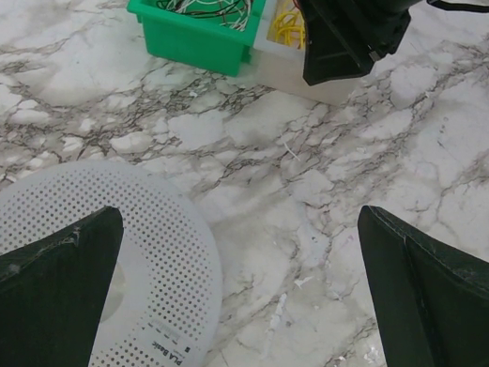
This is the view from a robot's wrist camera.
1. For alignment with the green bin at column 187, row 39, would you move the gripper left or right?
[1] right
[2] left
2
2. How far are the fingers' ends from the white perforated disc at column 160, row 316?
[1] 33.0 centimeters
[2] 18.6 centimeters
2
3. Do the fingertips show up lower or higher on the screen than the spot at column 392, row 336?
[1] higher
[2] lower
1
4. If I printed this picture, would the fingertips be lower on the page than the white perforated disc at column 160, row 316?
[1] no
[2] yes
1
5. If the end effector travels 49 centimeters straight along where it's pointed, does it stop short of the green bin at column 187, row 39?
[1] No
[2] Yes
1
